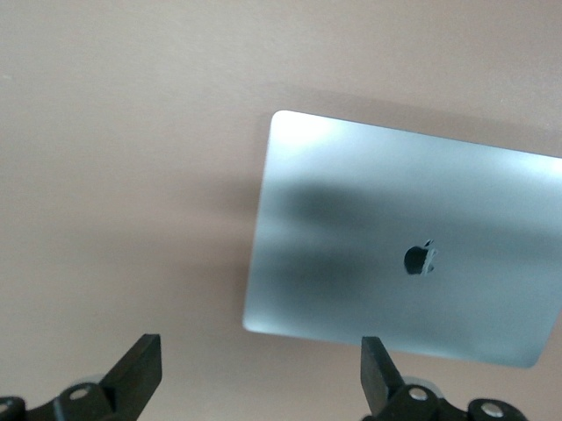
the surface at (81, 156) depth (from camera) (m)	0.30
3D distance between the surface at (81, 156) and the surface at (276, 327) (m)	0.24
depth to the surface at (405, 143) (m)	0.29
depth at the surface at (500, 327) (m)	0.34
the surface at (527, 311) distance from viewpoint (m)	0.33
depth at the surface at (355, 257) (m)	0.32
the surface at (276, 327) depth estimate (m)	0.34
